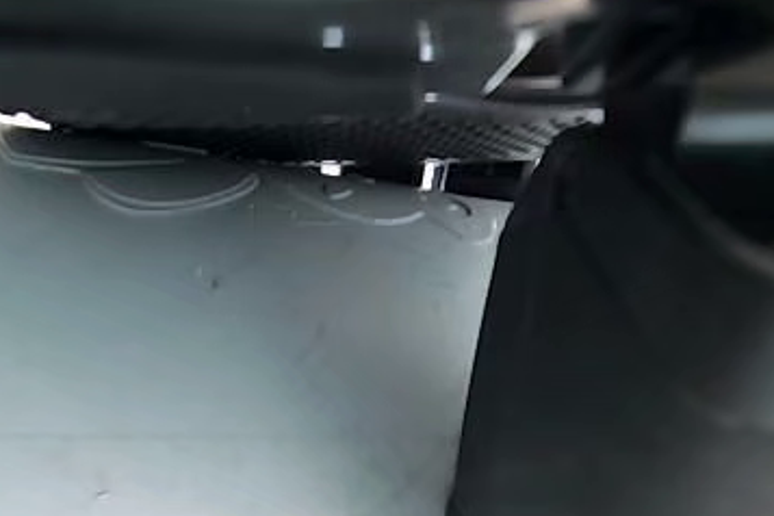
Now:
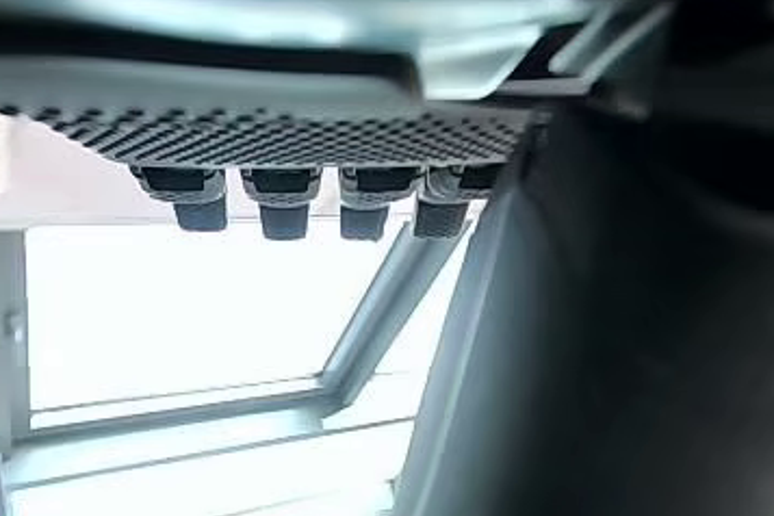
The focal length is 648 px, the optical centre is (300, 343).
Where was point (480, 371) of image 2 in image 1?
moved
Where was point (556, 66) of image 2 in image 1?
on the gripper
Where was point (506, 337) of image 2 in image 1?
moved
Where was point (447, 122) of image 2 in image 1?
on the gripper
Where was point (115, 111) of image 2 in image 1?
on the gripper
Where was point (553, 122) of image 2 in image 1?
on the gripper
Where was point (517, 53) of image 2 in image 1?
on the gripper
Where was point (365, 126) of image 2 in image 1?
on the gripper
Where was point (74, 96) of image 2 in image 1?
on the gripper
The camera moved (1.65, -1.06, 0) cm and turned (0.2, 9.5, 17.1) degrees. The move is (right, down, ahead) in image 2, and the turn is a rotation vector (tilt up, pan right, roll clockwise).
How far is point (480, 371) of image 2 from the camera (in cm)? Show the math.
Same point in image 1: it moved, so can't triangulate
Depth by eye ~ 5.8 cm
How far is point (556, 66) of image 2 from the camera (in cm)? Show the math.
Same point in image 1: it moves with the camera, so can't triangulate
Depth by eye ~ 5.4 cm
